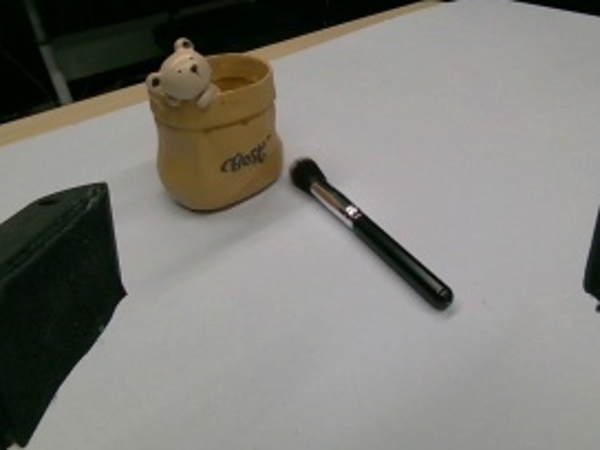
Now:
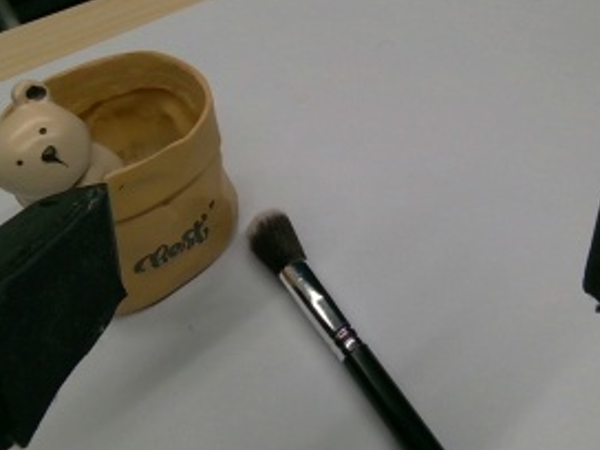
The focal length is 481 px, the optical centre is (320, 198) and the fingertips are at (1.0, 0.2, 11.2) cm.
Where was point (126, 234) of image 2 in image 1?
[219, 139]
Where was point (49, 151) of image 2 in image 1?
[194, 66]
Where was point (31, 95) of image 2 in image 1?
[184, 46]
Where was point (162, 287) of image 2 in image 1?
[234, 192]
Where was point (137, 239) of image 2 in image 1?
[225, 143]
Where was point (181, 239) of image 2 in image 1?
[250, 153]
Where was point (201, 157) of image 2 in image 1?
[264, 100]
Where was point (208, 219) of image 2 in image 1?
[266, 146]
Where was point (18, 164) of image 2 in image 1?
[178, 72]
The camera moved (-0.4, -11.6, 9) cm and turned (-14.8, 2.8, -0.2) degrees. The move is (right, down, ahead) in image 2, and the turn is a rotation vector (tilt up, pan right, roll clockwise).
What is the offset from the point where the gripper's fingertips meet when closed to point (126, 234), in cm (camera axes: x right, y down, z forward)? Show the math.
Same point in image 1: (219, 139)
Lens distortion: small
With the camera's turn undone = (219, 139) rotated by (14.8, -2.8, 0.2) degrees = (187, 4)
Disparity in y = 4 - 234 = -230 px
Pixels from centre = 4 - 198 = -194 px
Depth = (focal length · move down - pixels from centre · move ahead) / disparity = (481 · (-11.6) - (-194) · 9) / (-230) = (-5579.6 - (-1746)) / (-230) = -3833.6 / (-230) = 16.7 cm
Right of the camera = (x - centre x) · depth / focal length = (126 - 320) · 16.7 / 481 = -6.7 cm
Down from the camera = (y - centre y) · depth / focal length = (234 - 198) · 16.7 / 481 = 1.2 cm
Offset = (right, down, depth) - fingertips = (-6.7, 1.2, 16.7) - (1.0, 0.2, 11.2) = (-7.7, 1.0, 5.5) cm
If I closed now, would that point be between the fingertips? no
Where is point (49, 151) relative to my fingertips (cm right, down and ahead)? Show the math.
Same point in image 1: (194, 66)
Lens distortion: small
With the camera's turn undone = (194, 66) rotated by (14.8, -2.8, 0.2) degrees = (153, -85)
Disparity in y = -85 - 151 = -236 px
Pixels from centre = -85 - 198 = -283 px
Depth = (focal length · move down - pixels from centre · move ahead) / disparity = (481 · (-11.6) - (-283) · 9) / (-236) = (-5579.6 - (-2547)) / (-236) = -3032.6 / (-236) = 12.8 cm
Right of the camera = (x - centre x) · depth / focal length = (49 - 320) · 12.8 / 481 = -7.2 cm
Down from the camera = (y - centre y) · depth / focal length = (151 - 198) · 12.8 / 481 = -1.3 cm
Offset = (right, down, depth) - fingertips = (-7.2, -1.3, 12.8) - (1.0, 0.2, 11.2) = (-8.2, -1.5, 1.6) cm
If I closed now, would that point be between the fingertips? no
